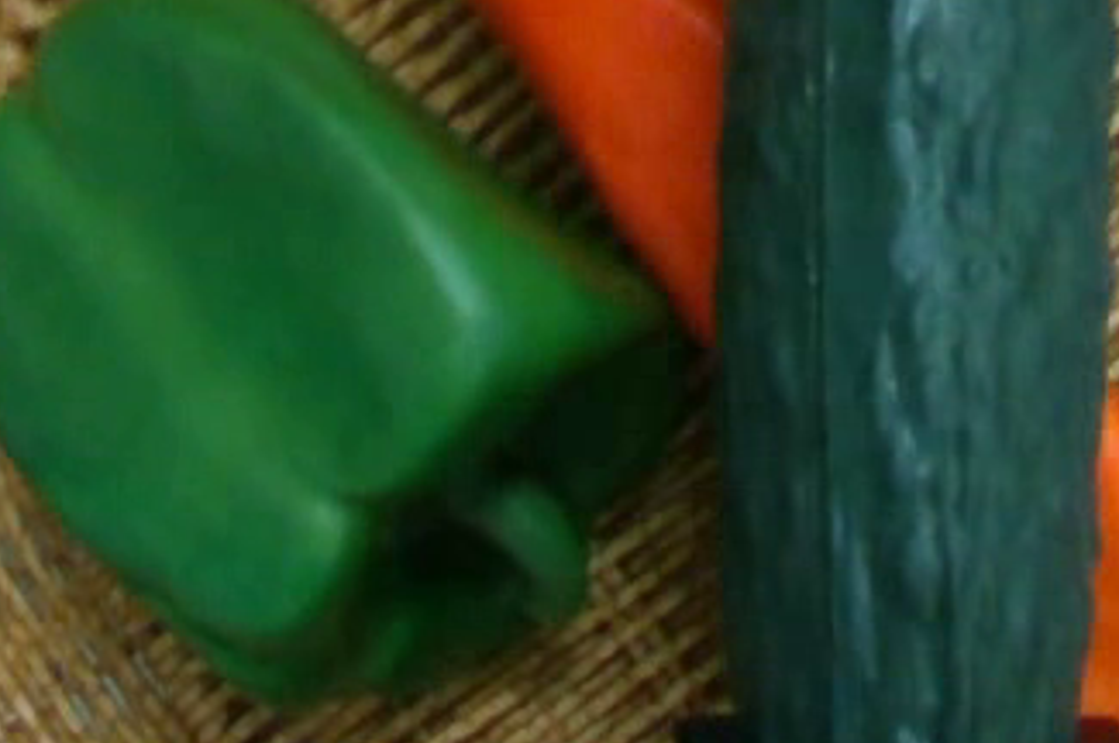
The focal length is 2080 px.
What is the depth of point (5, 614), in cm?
29.6
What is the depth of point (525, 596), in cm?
25.7
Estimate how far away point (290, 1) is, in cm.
23.6
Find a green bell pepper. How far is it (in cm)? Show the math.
Location: (301, 369)
Endpoints: (110, 561), (461, 141)
Apparent size = √((461 - 110)² + (561 - 141)²) = 547 px
Actual size ≈ 6.1 cm
Depth = focal length · actual size / apparent size = 2080 · 6.1 / 547 = 23.2 cm
